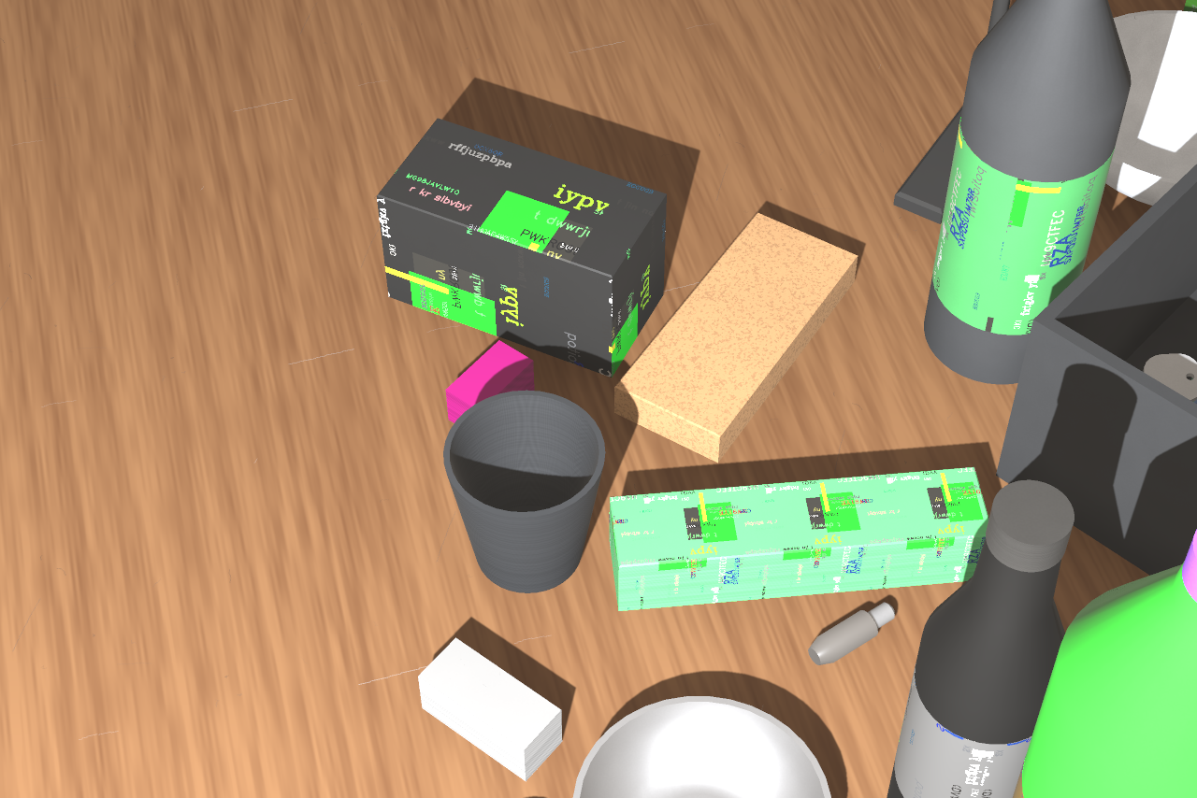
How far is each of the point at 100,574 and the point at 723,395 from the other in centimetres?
32.8

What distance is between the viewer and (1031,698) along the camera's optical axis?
80.0 cm

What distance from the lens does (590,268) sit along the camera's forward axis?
3.406ft

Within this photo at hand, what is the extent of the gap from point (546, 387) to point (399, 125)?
22.6cm

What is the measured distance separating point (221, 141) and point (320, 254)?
0.378ft

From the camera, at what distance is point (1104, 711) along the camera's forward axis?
68.0cm

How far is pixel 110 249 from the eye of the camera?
1158mm

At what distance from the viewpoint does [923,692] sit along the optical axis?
2.716 ft

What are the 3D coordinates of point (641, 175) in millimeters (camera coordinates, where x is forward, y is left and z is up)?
(1196, -25, 131)

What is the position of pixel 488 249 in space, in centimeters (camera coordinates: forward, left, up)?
(106.3, 5.7, 7.8)

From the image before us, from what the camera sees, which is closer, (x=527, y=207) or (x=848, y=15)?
(x=527, y=207)

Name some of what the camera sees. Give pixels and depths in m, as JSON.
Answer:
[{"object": "block", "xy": [490, 378], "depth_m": 1.063}]

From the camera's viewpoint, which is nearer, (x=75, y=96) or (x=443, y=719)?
(x=443, y=719)

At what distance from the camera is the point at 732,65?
125.8 cm

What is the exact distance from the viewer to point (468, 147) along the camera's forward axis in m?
1.096

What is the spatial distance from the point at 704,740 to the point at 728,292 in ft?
0.900

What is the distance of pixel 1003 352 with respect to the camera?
1073mm

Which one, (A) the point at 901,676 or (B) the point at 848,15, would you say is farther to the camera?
(B) the point at 848,15
